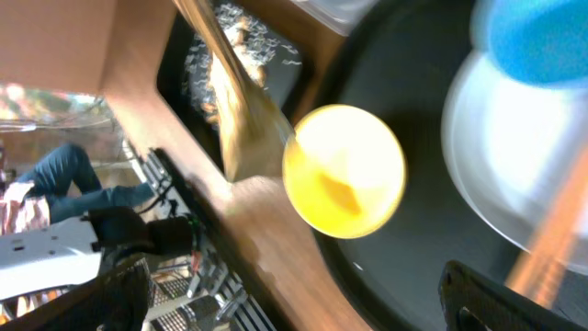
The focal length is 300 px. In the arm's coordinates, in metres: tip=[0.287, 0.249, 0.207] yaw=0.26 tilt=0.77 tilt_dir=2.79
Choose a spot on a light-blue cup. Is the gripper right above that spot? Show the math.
Light-blue cup: at (529, 32)
Spot straight below the gripper: (442, 201)
Offset right in the image ≈ 0.058 m
Offset up in the image ≈ 0.110 m
Image right, in the arm's axes = (cos(yaw), sin(yaw)) = (cos(0.26), sin(0.26)) = (0.966, 0.257)
Image up, in the arm's axes = (-sin(yaw), cos(yaw)) = (-0.257, 0.966)
Move = offset right * image right + offset up * image up = 0.058 * (0.966, 0.257) + 0.110 * (-0.257, 0.966) = (0.028, 0.121) m
New position = tip + move = (0.287, 0.249) + (0.028, 0.121) = (0.315, 0.370) m
Length of the move = sqrt(0.028^2 + 0.121^2) = 0.124 m
Lined up (within 0.02 m)? 0.124 >= 0.02, so no
